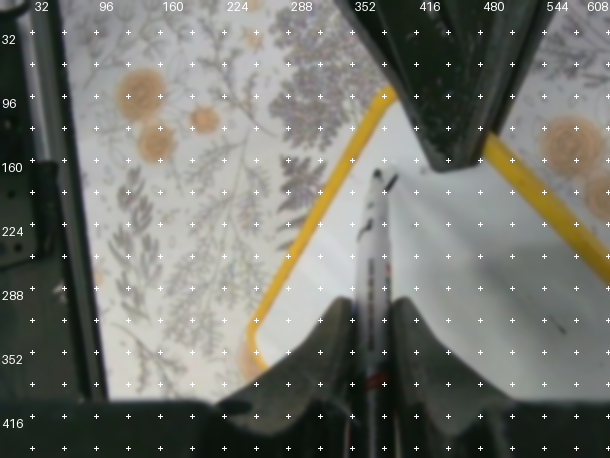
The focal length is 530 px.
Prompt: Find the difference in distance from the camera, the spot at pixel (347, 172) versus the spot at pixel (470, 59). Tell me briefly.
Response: by 7 centimetres

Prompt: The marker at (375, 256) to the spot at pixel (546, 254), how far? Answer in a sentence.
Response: The distance is about 5 centimetres.

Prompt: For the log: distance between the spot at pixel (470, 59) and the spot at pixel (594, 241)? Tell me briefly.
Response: Around 6 centimetres, point to point.

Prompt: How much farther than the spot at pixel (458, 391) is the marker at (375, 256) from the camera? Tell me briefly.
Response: Just about 7 centimetres.

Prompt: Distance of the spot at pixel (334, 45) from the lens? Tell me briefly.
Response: Depth: 37 centimetres.

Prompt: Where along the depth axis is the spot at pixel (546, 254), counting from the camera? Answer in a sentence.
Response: I'd say 15 centimetres.

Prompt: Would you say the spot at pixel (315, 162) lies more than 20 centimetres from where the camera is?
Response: yes

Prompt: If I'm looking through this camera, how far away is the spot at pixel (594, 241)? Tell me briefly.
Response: Maybe 14 centimetres.

